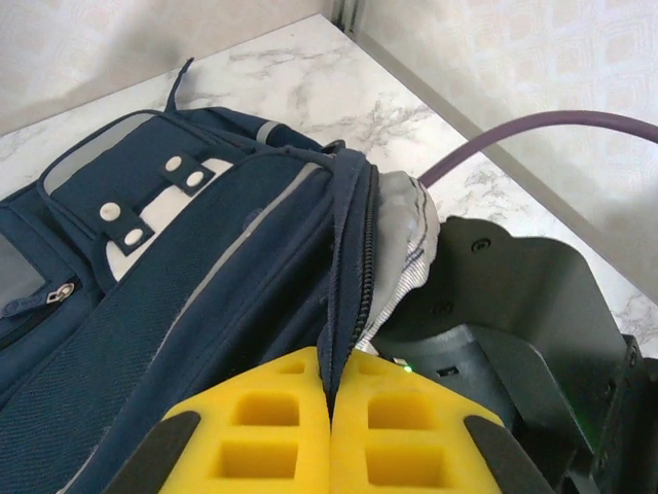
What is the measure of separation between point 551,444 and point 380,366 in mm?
73

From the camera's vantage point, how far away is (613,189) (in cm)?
46.1

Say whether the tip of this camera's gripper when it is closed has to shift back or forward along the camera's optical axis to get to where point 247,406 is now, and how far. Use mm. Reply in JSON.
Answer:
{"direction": "back", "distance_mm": 25}

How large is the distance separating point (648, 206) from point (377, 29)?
1.404 ft

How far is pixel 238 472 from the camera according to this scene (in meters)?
0.061

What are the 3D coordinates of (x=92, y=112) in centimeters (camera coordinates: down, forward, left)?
(-14.9, 45.0, 26.6)

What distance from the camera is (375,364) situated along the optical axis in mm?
82

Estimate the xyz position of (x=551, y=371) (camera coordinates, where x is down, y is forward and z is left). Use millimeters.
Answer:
(31, 97, -54)

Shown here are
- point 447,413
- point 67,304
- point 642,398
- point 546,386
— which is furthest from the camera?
point 67,304

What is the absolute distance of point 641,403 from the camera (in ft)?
0.452

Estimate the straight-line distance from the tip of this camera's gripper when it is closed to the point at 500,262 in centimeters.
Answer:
5.9

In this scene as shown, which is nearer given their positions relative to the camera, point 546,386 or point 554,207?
point 546,386

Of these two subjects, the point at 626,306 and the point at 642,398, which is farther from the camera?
the point at 626,306

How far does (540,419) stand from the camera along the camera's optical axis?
0.113 meters

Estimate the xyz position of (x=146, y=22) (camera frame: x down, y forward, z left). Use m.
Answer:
(-0.241, 0.431, 0.196)

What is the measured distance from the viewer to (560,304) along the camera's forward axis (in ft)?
0.333

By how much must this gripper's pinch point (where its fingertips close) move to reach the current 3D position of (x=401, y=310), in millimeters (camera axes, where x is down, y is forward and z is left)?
(-10, 29, -22)

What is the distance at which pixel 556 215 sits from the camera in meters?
0.516

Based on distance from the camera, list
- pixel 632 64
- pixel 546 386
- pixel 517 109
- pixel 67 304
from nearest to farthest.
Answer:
pixel 546 386 → pixel 67 304 → pixel 632 64 → pixel 517 109

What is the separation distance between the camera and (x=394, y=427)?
72 mm

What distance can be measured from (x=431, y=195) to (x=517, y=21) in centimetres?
21.2

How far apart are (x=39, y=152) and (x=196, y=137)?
0.609 feet

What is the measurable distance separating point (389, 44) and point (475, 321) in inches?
23.36

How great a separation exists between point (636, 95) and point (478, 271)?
0.410 m

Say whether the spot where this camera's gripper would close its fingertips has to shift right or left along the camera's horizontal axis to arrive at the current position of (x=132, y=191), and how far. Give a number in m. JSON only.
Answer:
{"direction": "left", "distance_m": 0.163}

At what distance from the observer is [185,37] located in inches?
18.79
